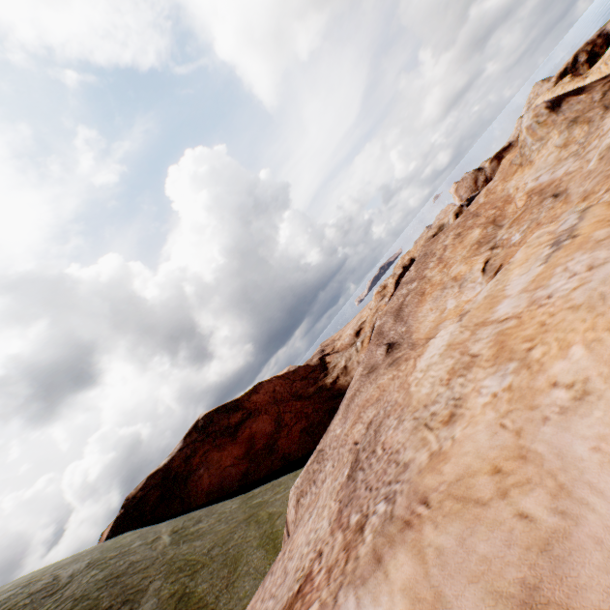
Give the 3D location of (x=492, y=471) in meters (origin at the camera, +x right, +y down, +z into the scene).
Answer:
(2.67, 2.38, 4.41)

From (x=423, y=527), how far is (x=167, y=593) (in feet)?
39.3

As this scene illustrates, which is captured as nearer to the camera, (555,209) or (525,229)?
(555,209)

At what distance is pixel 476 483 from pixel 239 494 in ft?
65.7

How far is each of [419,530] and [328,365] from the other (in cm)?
3360

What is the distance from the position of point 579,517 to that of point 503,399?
7.33 feet

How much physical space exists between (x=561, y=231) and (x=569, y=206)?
6385 mm

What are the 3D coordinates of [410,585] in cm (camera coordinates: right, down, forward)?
(135, 358, 394)

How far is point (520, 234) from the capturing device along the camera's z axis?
46.7ft

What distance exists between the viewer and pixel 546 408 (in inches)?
173

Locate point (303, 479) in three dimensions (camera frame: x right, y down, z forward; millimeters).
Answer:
(-68, 6248, 11069)

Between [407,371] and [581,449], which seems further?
[407,371]

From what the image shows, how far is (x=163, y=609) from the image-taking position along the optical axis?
1055cm

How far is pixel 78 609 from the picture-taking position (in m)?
11.9

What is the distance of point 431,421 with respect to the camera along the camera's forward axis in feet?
21.8

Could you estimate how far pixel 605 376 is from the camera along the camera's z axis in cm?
395

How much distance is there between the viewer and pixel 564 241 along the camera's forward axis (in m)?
7.05

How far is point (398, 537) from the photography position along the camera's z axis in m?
4.66

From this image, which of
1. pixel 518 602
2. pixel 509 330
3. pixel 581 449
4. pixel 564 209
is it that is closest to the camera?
pixel 518 602

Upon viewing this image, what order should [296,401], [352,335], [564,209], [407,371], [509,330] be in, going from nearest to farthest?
1. [509,330]
2. [407,371]
3. [564,209]
4. [296,401]
5. [352,335]

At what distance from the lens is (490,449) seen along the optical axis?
474 cm

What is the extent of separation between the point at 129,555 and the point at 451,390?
58.2 feet

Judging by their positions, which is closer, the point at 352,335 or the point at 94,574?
the point at 94,574
